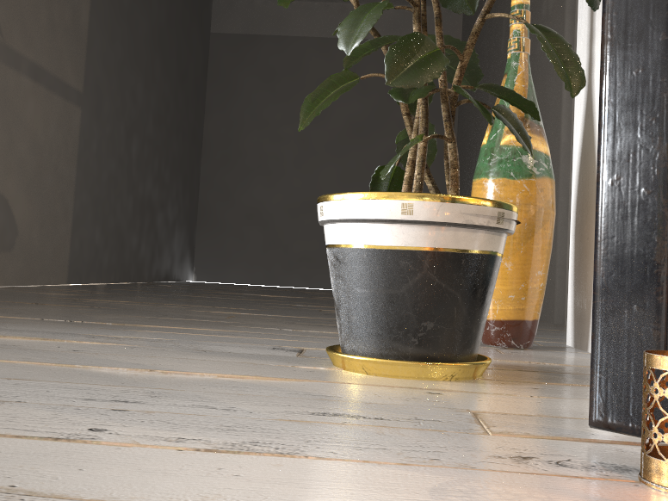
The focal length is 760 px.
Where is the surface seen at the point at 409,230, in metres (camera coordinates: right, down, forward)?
(0.12, -0.03, 1.21)

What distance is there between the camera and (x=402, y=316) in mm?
1233

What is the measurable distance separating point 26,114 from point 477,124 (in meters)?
3.61

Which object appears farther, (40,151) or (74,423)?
(40,151)

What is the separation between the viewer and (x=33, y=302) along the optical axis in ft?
8.70

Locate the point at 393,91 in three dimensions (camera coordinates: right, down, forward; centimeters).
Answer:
(10, -28, 131)

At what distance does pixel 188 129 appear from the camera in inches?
286

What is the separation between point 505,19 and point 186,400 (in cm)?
463

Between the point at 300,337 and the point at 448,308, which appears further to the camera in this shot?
the point at 300,337

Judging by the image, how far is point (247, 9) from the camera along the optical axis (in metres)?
7.94

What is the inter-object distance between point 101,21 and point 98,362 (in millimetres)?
4179

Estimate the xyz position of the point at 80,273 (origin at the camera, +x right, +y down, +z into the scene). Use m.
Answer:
(-1.60, 0.14, 4.82)

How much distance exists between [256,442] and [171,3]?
20.7 ft

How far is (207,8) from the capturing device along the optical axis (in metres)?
7.72

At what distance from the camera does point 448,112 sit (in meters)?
1.33

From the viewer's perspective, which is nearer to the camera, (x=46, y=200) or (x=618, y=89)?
(x=618, y=89)

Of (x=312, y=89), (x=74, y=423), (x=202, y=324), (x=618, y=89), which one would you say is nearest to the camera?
(x=74, y=423)

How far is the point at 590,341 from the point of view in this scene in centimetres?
192

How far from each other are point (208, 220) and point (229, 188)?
400 millimetres

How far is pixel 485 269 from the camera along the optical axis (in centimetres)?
126

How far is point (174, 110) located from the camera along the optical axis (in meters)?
6.74

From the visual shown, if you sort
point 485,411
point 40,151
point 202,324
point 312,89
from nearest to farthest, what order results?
1. point 485,411
2. point 202,324
3. point 40,151
4. point 312,89

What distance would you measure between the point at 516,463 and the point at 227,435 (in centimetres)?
27
